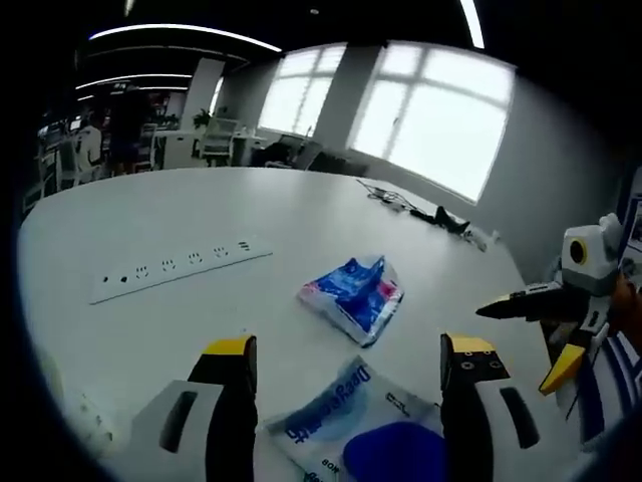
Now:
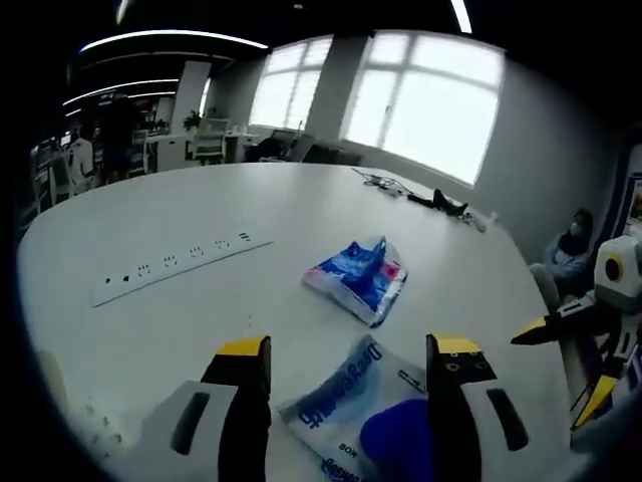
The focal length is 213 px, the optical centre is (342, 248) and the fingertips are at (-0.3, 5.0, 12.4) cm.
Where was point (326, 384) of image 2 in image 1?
[313, 402]
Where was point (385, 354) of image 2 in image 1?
[374, 377]
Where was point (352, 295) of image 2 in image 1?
[346, 316]
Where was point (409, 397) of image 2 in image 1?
[395, 419]
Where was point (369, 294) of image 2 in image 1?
[363, 314]
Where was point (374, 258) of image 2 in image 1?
[371, 277]
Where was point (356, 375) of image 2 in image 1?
[344, 395]
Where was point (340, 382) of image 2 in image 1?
[328, 401]
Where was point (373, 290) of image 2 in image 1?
[368, 310]
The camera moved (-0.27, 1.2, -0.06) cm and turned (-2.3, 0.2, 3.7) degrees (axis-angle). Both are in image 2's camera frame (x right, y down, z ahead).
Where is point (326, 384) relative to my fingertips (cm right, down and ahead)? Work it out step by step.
In image 1: (313, 402)
Lens distortion: too large to triangulate
Depth ≈ 12.6 cm
Right of the camera ≈ -1.2 cm
Down from the camera ≈ 9.5 cm
Offset = (right, down, depth) − fingertips = (-1.2, 9.5, 12.6) − (-0.3, 5.0, 12.4) = (-0.9, 4.5, 0.2) cm
Between the fingers? no
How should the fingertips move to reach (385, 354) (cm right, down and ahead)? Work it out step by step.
In image 1: (374, 377)
Lens distortion: too large to triangulate
Depth ≈ 16.6 cm
Right of the camera ≈ 3.7 cm
Down from the camera ≈ 9.2 cm
Offset = (right, down, depth) − fingertips = (3.7, 9.2, 16.6) − (-0.3, 5.0, 12.4) = (4.0, 4.2, 4.2) cm
Between the fingers? no
